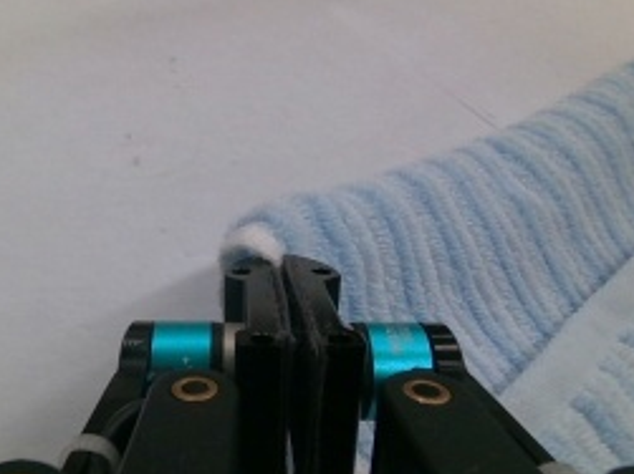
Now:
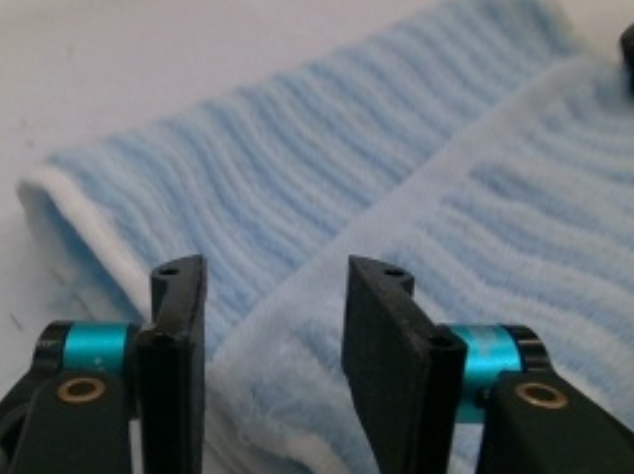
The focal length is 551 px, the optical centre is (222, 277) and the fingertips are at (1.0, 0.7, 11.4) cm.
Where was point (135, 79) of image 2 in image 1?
[238, 100]
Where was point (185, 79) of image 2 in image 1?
[289, 105]
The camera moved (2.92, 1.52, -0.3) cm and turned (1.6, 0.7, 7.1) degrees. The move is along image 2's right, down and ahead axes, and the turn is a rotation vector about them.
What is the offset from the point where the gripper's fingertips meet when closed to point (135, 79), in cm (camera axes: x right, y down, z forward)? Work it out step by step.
Same point in image 1: (238, 100)
Lens distortion: small
Corrected for the turn = (238, 100) rotated by (-1.6, -0.7, -7.1) degrees = (210, 117)
Disparity in x = 210 - 135 = 75 px
Pixels from centre = 210 - 222 = -12 px
Depth = (focal length * move right - pixels from centre * move ahead) / disparity = (551 * 2.92 - (-12) * (-0.3)) / 75 = (1608.92 - 3.6) / 75 = 1605.32 / 75 = 21.4 cm
Right of the camera = (x - centre x) * depth / focal length = (135 - 222) * 21.4 / 551 = -3.4 cm
Down from the camera = (y - centre y) * depth / focal length = (79 - 277) * 21.4 / 551 = -7.7 cm
Offset = (right, down, depth) - fingertips = (-3.4, -7.7, 21.4) - (1.0, 0.7, 11.4) = (-4.4, -8.4, 10.0) cm
Between the fingers? no
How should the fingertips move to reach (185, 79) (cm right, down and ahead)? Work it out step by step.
Same point in image 1: (289, 105)
Lens distortion: small
Corrected for the turn = (289, 105) rotated by (-1.6, -0.7, -7.1) degrees = (261, 115)
Disparity in x = 261 - 185 = 76 px
Pixels from centre = 261 - 222 = 39 px
Depth = (focal length * move right - pixels from centre * move ahead) / disparity = (551 * 2.92 - 39 * (-0.3)) / 76 = (1608.92 - (-11.7)) / 76 = 1620.62 / 76 = 21.3 cm
Right of the camera = (x - centre x) * depth / focal length = (185 - 222) * 21.3 / 551 = -1.4 cm
Down from the camera = (y - centre y) * depth / focal length = (79 - 277) * 21.3 / 551 = -7.7 cm
Offset = (right, down, depth) - fingertips = (-1.4, -7.7, 21.3) - (1.0, 0.7, 11.4) = (-2.4, -8.4, 9.9) cm
Between the fingers? no
